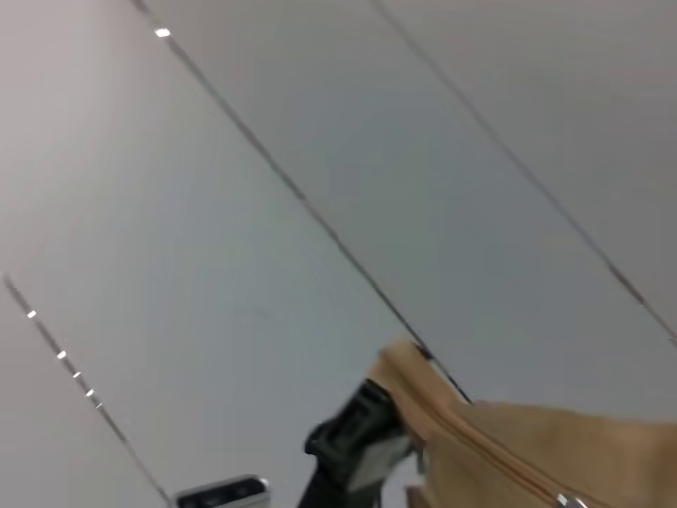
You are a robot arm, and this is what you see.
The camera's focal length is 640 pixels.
What distance separates the surface at x=352, y=303 from the camera?
A. 87 centimeters B. 56 centimeters

A

Range to the surface at x=71, y=31?
A. 85 centimeters B. 25 centimeters C. 158 centimeters D. 46 centimeters

A

So how far away from us is the surface at x=545, y=262 in this picture?
A. 26 centimeters B. 15 centimeters C. 44 centimeters D. 76 centimeters

D

How far into the scene is the surface at x=232, y=427, counting from the camera?
A. 82 centimeters B. 45 centimeters

A

Could you estimate how far the surface at x=482, y=156 is from the camera?
A. 42 centimeters B. 77 centimeters

B

How far away does the surface at x=198, y=315 sit from the point where this was shot?
A. 183 centimeters B. 84 centimeters

B

How far are the surface at x=482, y=156 and the surface at x=545, y=262 from each other?
A. 10 centimeters B. 15 centimeters C. 22 centimeters

B

Depth reading at the surface at x=380, y=113?
A. 79 centimeters B. 247 centimeters C. 44 centimeters D. 139 centimeters

A

